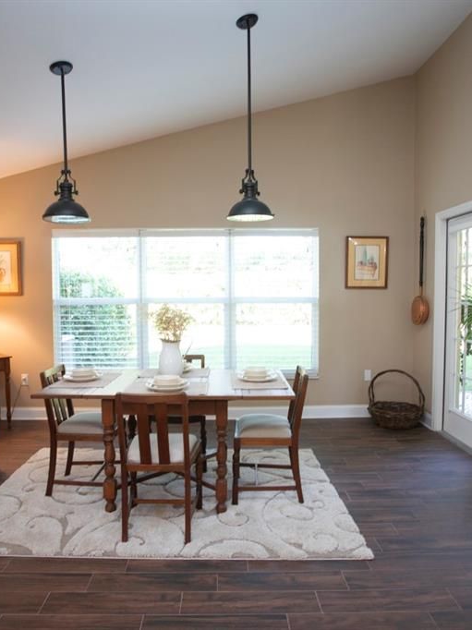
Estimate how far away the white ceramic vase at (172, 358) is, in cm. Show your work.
Opposite edges: (170, 340), (170, 375)
Physical size ≈ 25.1 cm
Size in the image = 375 − 340 = 35 px
Focal length ≈ 470 px
Depth = focal length × physical size ÷ size in the image = 470 × 25.1 ÷ 35 = 337.1 cm
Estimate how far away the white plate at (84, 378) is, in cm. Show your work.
Opposite edges: (64, 375), (100, 378)
Physical size ≈ 25.6 cm
Size in the image = √((100 − 64)² + (378 − 375)²) = 36 px
Depth = focal length × physical size ÷ size in the image = 470 × 25.6 ÷ 36 = 334.2 cm
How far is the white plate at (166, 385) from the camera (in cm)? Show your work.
Opposite edges: (146, 386), (186, 385)
Physical size ≈ 24.4 cm
Size in the image = √((186 − 146)² + (386 − 385)²) = 40 px
Depth = focal length × physical size ÷ size in the image = 470 × 24.4 ÷ 40 = 286.7 cm
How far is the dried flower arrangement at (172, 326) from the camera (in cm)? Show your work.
Opposite edges: (151, 321), (193, 321)
Physical size ≈ 29.2 cm
Size in the image = 193 − 151 = 42 px
Depth = focal length × physical size ÷ size in the image = 470 × 29.2 ÷ 42 = 326.8 cm
